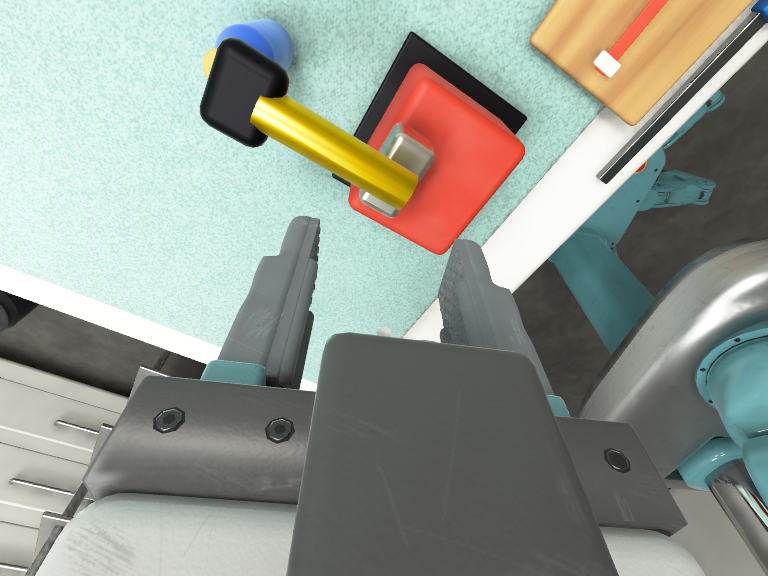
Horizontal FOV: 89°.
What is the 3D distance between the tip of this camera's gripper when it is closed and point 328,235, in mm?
463

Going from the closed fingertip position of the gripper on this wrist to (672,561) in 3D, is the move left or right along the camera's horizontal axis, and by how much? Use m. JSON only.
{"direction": "right", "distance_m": 0.044}

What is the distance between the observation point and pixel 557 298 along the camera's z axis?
1.67 meters

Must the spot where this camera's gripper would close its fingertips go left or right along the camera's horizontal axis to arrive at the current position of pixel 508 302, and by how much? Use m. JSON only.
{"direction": "right", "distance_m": 0.039}

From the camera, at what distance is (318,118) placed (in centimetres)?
31.4

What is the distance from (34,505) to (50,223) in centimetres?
148.6

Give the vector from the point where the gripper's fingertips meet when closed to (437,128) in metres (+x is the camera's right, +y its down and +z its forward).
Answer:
(0.055, -0.149, 0.241)

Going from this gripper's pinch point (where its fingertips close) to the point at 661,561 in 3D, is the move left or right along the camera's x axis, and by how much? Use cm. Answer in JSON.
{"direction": "right", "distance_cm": 4.2}

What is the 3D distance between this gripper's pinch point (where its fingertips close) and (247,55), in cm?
22.2

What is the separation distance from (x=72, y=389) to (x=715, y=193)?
9.003 ft

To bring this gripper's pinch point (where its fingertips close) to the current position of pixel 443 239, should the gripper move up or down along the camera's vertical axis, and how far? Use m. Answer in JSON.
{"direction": "up", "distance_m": 0.047}

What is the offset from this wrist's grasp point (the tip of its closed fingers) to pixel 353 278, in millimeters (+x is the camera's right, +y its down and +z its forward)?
(-50, -4, 499)

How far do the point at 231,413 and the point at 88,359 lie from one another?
2311mm

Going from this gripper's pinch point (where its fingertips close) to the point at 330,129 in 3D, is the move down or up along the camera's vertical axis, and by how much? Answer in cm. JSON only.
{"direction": "up", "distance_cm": 11.5}

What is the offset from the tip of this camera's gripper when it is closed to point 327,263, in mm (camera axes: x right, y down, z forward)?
(-91, -28, 481)

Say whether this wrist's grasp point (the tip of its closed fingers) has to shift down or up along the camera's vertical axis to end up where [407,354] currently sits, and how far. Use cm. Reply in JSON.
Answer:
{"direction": "down", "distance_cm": 2.1}

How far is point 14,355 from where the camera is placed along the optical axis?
1.87 meters

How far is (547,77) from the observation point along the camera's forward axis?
0.48 meters

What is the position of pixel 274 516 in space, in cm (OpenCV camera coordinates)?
(-1.5, 3.2, 5.6)

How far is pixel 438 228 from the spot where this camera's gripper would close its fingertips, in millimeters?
321
